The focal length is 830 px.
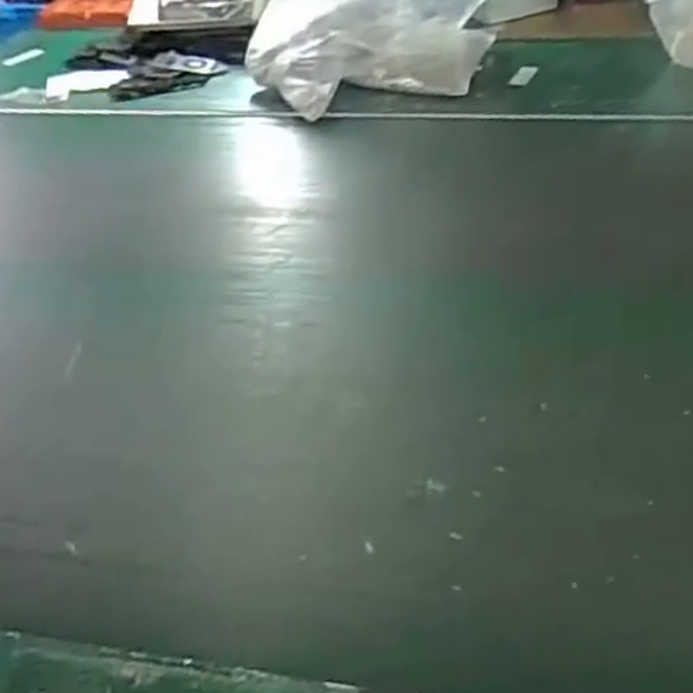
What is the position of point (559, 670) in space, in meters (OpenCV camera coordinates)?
(0.346, 0.527, 1.364)

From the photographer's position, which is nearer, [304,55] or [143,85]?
[304,55]

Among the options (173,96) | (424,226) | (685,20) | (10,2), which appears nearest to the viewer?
(685,20)

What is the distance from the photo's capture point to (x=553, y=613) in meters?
1.342

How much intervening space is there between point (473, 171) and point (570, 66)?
0.665ft

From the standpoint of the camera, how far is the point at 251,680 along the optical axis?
0.484 metres

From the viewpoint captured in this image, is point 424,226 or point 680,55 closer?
point 680,55

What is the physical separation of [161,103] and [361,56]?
31.9 centimetres

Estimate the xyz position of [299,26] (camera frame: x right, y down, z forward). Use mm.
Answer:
(-65, -447, 1140)

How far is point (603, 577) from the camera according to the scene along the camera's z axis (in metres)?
1.332

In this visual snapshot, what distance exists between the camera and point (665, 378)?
4.467 ft

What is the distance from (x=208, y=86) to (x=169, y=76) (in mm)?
66

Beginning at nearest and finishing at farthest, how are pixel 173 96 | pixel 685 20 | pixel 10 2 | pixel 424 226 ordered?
1. pixel 685 20
2. pixel 173 96
3. pixel 424 226
4. pixel 10 2

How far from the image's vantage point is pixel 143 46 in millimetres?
1316

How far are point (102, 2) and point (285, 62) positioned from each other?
59.5cm

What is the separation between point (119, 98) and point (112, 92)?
0.054 feet

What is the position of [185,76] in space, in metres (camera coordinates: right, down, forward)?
(-0.241, -0.404, 1.222)

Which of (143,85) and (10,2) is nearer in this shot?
(143,85)

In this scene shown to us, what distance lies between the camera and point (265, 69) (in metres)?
1.126

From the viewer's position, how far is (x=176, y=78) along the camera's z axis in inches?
48.11

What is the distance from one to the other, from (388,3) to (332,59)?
0.335 feet

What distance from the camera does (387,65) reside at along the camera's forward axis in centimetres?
110.1

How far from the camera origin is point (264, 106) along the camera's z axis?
3.853 feet
